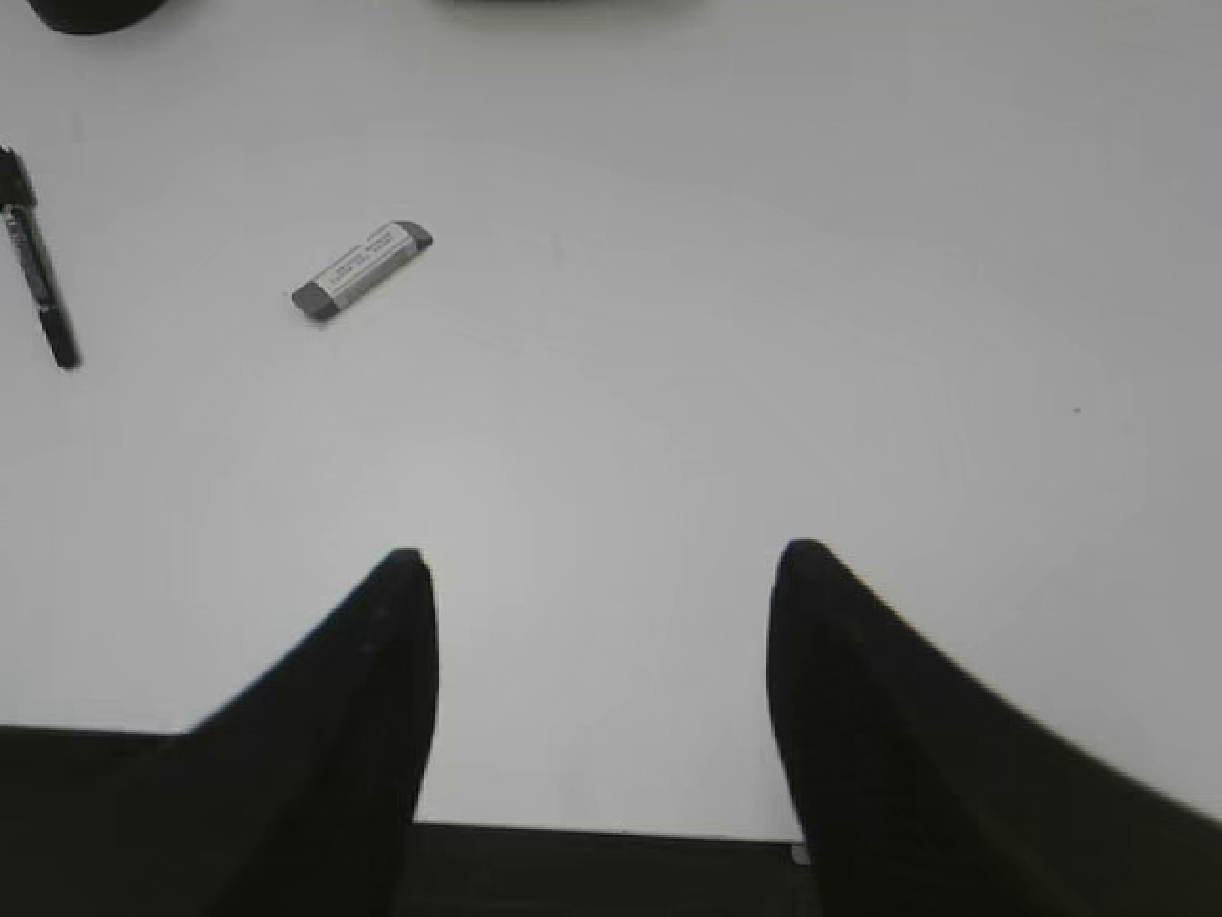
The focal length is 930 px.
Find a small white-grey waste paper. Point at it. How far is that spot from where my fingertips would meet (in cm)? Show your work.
Where the fingertips would meet: at (606, 620), depth ≈ 12.1 cm
Small white-grey waste paper: at (401, 239), depth ≈ 40.3 cm
Forward = object depth - fingertip depth = 40.3 - 12.1 = 28.2 cm
Right of the fingertips ≈ -9.0 cm
Down from the fingertips ≈ -10.4 cm
Distance = √(forward² + right² + down²) = √(28.2² + (-9.0)² + (-10.4)²) = 31.4 cm
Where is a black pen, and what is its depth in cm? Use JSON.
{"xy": [20, 201], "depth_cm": 42.9}
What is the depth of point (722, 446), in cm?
36.2
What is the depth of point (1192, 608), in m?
0.326
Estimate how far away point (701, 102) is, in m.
0.441
